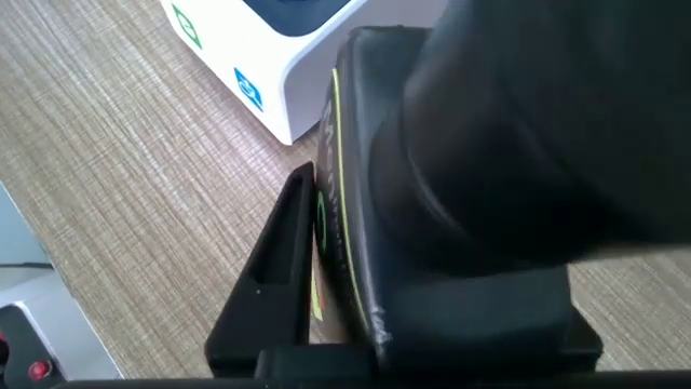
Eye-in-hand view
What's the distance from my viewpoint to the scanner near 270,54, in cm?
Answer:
~12.1 centimetres.
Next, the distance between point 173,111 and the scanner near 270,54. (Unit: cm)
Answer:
~7.9 centimetres.
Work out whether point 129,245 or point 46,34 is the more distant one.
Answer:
Point 46,34.
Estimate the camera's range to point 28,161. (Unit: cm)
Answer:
~16.5 centimetres.
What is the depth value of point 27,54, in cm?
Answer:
~17.7 centimetres.
